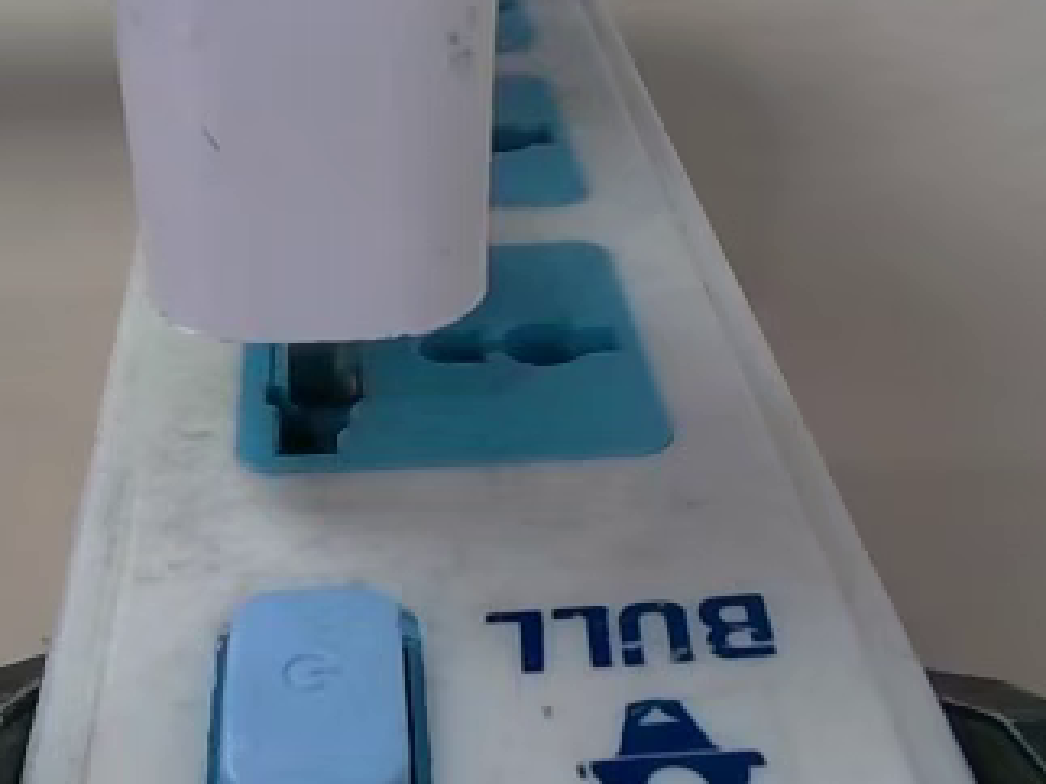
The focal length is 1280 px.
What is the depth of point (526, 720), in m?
0.073
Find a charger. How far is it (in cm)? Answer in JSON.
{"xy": [296, 59], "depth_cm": 6.7}
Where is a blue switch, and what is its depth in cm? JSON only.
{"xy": [309, 720], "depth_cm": 7.0}
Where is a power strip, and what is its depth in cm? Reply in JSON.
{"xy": [506, 775], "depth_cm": 7.0}
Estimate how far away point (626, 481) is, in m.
0.088
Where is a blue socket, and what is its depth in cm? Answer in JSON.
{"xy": [454, 364], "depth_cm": 9.9}
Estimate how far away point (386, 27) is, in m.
0.067
